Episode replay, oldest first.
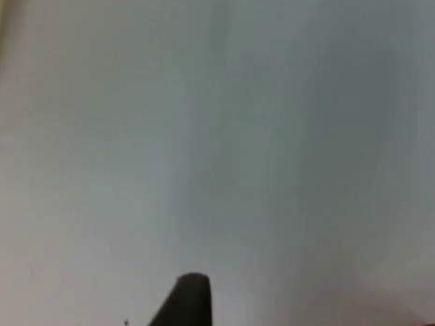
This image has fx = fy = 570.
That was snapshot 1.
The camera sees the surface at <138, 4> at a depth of 0.320 meters.
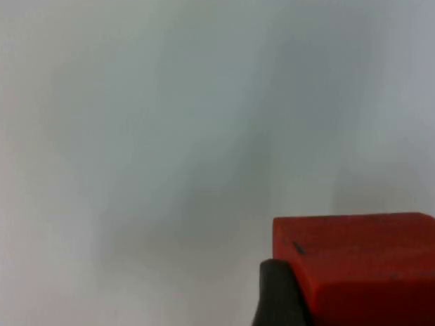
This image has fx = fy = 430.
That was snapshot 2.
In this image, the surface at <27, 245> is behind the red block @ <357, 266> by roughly 0.085 meters.
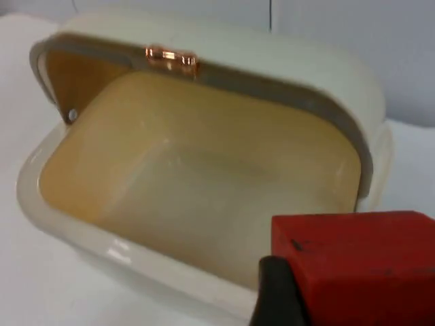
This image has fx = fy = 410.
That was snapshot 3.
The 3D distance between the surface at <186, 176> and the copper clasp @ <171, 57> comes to 0.258 meters.
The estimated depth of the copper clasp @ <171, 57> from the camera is 0.334 meters.
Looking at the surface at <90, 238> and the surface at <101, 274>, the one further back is the surface at <101, 274>.
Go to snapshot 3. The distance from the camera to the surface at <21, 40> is 0.856 meters.
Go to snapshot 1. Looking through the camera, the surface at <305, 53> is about 0.310 meters away.
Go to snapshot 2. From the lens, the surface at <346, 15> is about 0.198 meters away.
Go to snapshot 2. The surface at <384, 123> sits 0.201 meters from the camera.
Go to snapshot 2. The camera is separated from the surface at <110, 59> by 0.184 meters.
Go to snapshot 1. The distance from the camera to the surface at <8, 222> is 0.305 meters.
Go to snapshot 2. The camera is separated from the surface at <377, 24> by 0.200 meters.
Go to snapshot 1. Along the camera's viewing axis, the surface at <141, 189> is 0.304 meters out.
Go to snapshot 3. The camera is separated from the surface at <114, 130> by 0.537 meters.
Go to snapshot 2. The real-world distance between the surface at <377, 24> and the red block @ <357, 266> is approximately 0.144 meters.
